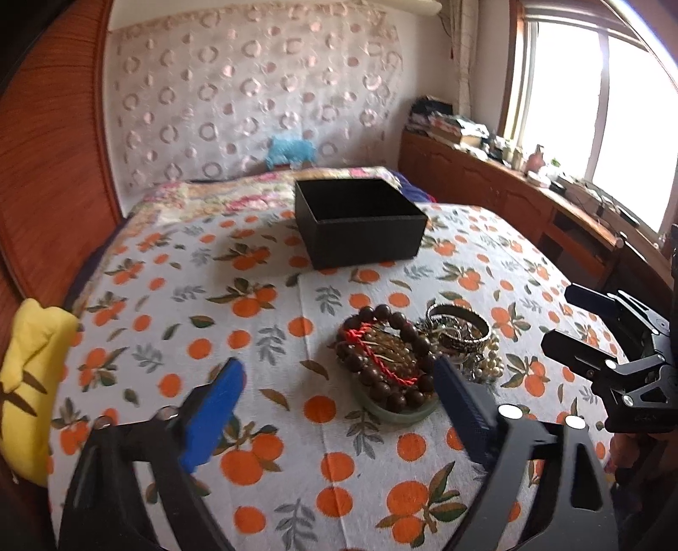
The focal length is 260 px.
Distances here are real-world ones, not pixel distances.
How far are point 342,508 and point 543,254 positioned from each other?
5.284 ft

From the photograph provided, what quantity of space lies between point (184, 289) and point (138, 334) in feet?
0.226

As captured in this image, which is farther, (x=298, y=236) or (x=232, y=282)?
(x=298, y=236)

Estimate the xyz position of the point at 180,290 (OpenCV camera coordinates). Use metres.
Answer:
(-0.163, 0.002, 0.234)

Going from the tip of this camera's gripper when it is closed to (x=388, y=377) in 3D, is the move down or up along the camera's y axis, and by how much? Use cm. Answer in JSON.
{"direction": "down", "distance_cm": 2.5}

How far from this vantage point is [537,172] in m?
1.066

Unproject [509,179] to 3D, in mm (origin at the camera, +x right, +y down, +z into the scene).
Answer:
(968, -618, 1156)

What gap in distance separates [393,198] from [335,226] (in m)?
0.131

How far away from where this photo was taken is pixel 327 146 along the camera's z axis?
75.22 inches

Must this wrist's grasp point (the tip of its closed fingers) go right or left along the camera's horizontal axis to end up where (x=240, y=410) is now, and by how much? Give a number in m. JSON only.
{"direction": "left", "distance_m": 0.067}

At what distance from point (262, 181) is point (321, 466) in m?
1.353

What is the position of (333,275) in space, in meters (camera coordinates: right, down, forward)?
(-0.005, -0.013, 0.269)

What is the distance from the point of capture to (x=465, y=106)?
156.2 cm

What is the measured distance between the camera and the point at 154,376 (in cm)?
16.1

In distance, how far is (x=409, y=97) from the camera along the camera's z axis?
176.3 cm

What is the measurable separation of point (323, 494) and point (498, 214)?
162.3cm

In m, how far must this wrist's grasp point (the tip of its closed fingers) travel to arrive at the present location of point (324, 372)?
0.063

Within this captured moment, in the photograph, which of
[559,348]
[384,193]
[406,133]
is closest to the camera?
[559,348]

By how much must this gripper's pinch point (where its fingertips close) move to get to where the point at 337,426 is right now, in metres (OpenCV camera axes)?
(-0.001, 0.057, 0.025)

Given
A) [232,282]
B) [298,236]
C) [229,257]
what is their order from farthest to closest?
[298,236], [229,257], [232,282]

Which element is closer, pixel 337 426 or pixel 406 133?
pixel 337 426

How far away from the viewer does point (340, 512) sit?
0.111 metres

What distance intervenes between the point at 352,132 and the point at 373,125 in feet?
0.645

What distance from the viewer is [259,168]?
1872 mm

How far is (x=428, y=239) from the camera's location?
34.5 centimetres

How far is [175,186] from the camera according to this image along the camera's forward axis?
1.103 m

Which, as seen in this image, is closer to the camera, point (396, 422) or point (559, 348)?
point (559, 348)
